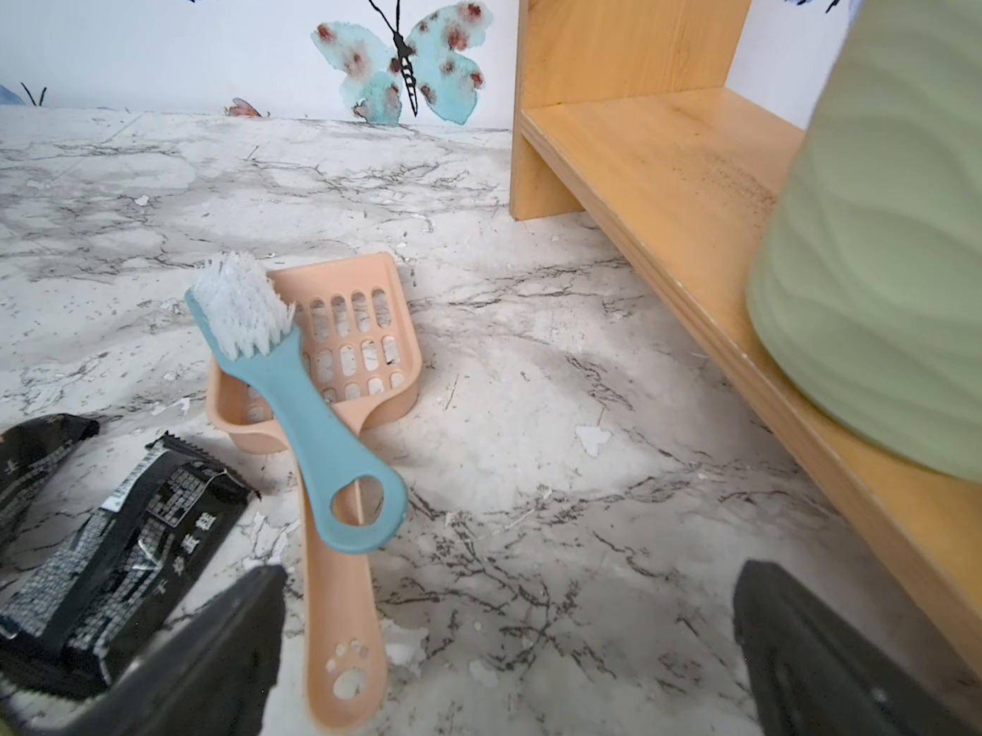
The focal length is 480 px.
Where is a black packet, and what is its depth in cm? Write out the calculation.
Pixel: (98, 598)
Edges: (72, 535), (165, 619)
Apparent size = sqrt((165 - 72)^2 + (619 - 535)^2) = 125 px
Actual size ≈ 4.1 cm
Depth = focal length * actual size / apparent size = 480 * 4.1 / 125 = 15.7 cm
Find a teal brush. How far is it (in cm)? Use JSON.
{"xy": [244, 320], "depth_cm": 20.3}
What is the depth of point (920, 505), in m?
0.118
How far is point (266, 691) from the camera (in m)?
0.094
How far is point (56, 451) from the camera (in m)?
0.192
